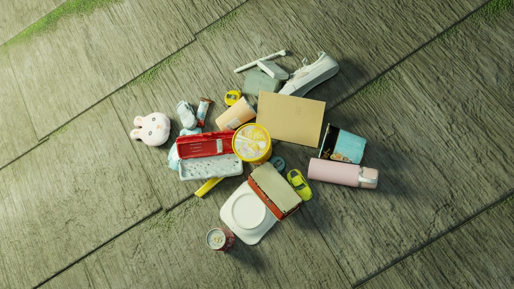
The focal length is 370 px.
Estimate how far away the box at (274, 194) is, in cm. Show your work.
Edges: (255, 168), (292, 212)
True span across the line of sight ≈ 17.3 cm
Span in the image = √((292 − 255)² + (212 − 168)²) = 57 px
Distance from the camera = focal length × true span / span in the image = 370 × 17.3 / 57 = 112.3 cm
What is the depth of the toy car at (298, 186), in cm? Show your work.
Edges: (290, 170), (309, 200)
True span across the line of sight ≈ 10.7 cm
Span in the image = √((309 − 290)² + (200 − 170)²) = 36 px
Distance from the camera = focal length × true span / span in the image = 370 × 10.7 / 36 = 110.0 cm
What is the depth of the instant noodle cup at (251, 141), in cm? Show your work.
Edges: (253, 123), (253, 164)
True span across the line of sight ≈ 12.7 cm
Span in the image = 164 − 123 = 41 px
Distance from the camera = focal length × true span / span in the image = 370 × 12.7 / 41 = 114.6 cm
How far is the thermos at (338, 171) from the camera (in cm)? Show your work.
Edges: (308, 168), (378, 180)
True span across the line of sight ≈ 20.7 cm
Span in the image = √((378 − 308)² + (180 − 168)²) = 71 px
Distance from the camera = focal length × true span / span in the image = 370 × 20.7 / 71 = 107.9 cm
